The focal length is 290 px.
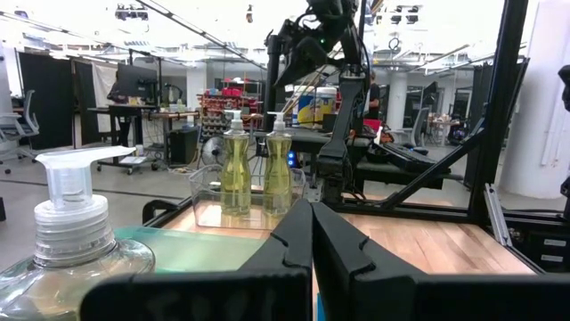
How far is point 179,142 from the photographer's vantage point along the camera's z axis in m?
3.794

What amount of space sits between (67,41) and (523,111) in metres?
6.549

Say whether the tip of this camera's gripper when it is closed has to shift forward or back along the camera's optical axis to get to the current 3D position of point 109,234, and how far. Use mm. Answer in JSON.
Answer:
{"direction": "forward", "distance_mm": 31}

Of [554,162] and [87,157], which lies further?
[554,162]

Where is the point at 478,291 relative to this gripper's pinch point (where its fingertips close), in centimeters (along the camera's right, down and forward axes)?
(1.4, -0.3, -7.3)

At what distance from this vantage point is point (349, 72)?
0.746m

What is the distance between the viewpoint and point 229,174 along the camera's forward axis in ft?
2.220

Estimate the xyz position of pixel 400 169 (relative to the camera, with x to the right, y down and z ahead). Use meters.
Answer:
(0.359, 0.021, 0.916)

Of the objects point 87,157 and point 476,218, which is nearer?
point 87,157

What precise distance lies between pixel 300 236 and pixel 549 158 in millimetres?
4410

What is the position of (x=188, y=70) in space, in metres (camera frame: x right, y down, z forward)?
(-1.643, -1.530, 4.760)

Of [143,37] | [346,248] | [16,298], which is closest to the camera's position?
[346,248]

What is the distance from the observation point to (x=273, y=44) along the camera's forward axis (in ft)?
3.698

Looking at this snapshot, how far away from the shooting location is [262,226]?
543 millimetres

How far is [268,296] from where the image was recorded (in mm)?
36

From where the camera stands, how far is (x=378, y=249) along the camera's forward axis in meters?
0.069

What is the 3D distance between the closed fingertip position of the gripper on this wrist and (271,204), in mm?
507

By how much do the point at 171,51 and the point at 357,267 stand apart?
17.339 feet

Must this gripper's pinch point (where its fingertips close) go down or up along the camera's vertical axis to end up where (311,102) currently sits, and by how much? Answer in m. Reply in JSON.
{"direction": "up", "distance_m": 0.324}

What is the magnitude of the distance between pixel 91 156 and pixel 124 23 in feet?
17.990

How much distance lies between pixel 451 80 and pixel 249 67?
10.282ft

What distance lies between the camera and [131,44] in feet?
15.063

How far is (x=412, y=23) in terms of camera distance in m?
4.207

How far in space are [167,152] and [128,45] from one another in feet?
7.037

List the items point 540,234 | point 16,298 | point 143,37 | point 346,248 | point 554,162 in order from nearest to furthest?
point 346,248 → point 16,298 → point 540,234 → point 554,162 → point 143,37

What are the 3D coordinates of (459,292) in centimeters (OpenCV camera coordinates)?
(2.2, 1.6, 3.6)

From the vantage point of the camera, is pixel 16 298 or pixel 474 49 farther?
pixel 474 49
